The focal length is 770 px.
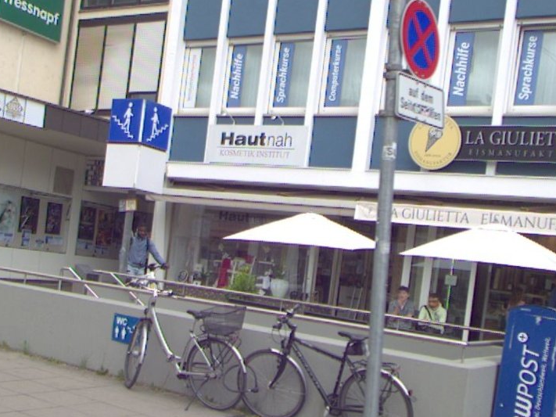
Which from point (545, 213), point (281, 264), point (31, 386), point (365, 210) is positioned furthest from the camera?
point (281, 264)

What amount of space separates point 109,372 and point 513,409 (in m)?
4.29

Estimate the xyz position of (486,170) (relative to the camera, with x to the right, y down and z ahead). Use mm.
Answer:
(3658, -611, 13980)

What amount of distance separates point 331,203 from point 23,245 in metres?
8.20

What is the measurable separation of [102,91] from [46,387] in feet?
41.3

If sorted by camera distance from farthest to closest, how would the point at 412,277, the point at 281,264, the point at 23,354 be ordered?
the point at 281,264 → the point at 412,277 → the point at 23,354

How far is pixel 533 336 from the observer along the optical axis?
23.4ft

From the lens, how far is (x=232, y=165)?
54.7 feet

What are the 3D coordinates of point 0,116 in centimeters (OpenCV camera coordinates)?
(-533, -167, 1466)

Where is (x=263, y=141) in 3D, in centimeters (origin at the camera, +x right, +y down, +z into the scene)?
(-34, -133, 1636)

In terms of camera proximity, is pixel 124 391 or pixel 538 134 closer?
pixel 124 391

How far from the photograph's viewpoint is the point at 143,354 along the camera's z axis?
300 inches

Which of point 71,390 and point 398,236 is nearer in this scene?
point 71,390

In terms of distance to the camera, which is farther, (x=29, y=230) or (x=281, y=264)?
(x=29, y=230)

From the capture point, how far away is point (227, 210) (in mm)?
18458

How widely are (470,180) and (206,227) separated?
24.3ft

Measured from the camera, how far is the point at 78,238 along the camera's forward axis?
65.5 feet

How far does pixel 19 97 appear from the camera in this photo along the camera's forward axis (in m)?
18.4

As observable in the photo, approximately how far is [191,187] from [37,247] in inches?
174

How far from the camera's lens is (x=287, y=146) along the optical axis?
16.1m

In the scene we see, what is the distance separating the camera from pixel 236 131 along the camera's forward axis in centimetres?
1684

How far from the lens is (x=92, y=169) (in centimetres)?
1985

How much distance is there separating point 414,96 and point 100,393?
4.75 metres
